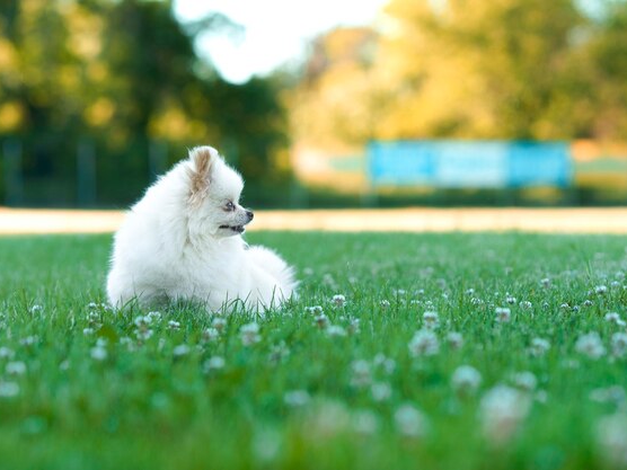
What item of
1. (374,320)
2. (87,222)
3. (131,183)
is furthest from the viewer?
(131,183)

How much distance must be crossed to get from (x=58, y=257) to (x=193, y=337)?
22.6 ft

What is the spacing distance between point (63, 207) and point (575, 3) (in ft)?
79.1

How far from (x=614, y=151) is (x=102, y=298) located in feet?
93.6

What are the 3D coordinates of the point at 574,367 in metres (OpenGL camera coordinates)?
(1.04, -0.53, -3.29)

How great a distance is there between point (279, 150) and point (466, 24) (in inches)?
480

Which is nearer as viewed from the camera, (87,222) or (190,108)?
(87,222)

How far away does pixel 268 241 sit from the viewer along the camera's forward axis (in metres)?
12.2

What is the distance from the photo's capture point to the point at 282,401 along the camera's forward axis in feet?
9.49

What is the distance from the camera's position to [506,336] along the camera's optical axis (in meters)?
3.95

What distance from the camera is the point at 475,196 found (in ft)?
99.6

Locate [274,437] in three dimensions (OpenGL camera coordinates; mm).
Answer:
(-109, -571, -2344)

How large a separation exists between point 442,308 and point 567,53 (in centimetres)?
3486

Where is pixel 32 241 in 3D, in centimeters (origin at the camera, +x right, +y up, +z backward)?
(-446, -11, -1327)

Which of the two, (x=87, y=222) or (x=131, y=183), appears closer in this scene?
(x=87, y=222)

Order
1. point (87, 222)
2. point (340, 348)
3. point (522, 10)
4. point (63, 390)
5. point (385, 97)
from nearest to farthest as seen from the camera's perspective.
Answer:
point (63, 390) < point (340, 348) < point (87, 222) < point (522, 10) < point (385, 97)

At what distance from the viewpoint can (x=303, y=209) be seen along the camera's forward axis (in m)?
30.2

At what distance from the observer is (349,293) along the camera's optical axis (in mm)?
6047

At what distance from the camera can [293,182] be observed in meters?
30.8

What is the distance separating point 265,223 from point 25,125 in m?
21.2

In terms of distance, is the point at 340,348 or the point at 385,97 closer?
the point at 340,348

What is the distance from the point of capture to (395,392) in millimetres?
2984

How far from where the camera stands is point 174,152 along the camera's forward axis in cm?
3096
